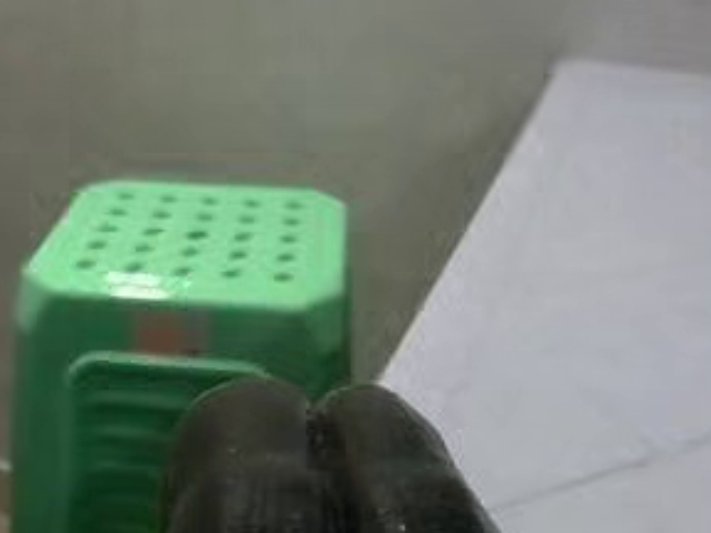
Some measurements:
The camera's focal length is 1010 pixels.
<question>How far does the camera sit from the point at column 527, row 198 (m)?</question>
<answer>The depth is 0.571 m.</answer>
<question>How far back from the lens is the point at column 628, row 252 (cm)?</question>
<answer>The point at column 628, row 252 sits about 50.7 cm away.</answer>
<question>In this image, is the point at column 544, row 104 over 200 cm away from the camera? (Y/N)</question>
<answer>N</answer>
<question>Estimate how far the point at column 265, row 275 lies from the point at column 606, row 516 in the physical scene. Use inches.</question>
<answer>~21.0 in</answer>
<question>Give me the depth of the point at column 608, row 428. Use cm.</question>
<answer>It's 34.7 cm away.</answer>
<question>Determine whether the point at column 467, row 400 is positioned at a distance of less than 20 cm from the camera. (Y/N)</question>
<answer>N</answer>
